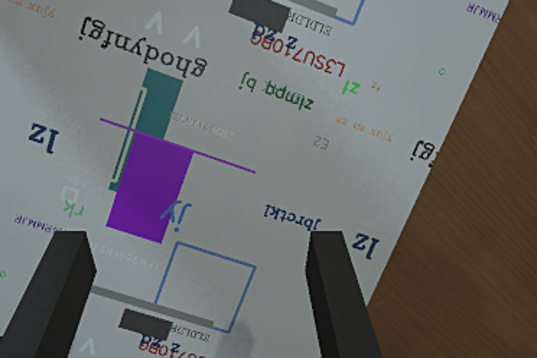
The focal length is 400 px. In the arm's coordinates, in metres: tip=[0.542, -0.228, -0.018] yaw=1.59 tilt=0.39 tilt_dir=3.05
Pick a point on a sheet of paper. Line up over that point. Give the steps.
Sheet of paper: at (192, 108)
Spot straight below the gripper: (202, 203)
Offset right in the image ≈ -0.003 m
Offset up in the image ≈ 0.041 m
Image right, in the arm's axes = (cos(yaw), sin(yaw)) = (cos(1.59), sin(1.59)) = (-0.019, 1.000)
Image up, in the arm's axes = (-sin(yaw), cos(yaw)) = (-1.000, -0.019)
Move = offset right × image right + offset up × image up = -0.003 × (-0.019, 1.000) + 0.041 × (-1.000, -0.019) = (-0.041, -0.004) m
Target = tip + move = (0.542, -0.228) + (-0.041, -0.004) = (0.501, -0.232) m
Distance to move = √((-0.041)² + (-0.004)²) = 0.041 m
Lined up before the move (within 0.02 m)? 0.041 ≥ 0.02, so no
